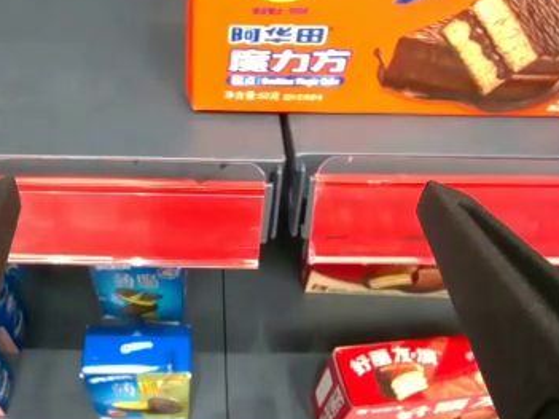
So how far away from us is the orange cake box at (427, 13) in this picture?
20.8 centimeters

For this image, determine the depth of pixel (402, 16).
20.7 centimeters

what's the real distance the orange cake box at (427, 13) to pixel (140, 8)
15.5 centimeters

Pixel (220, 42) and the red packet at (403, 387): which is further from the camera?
The red packet at (403, 387)

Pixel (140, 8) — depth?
28.0 centimeters

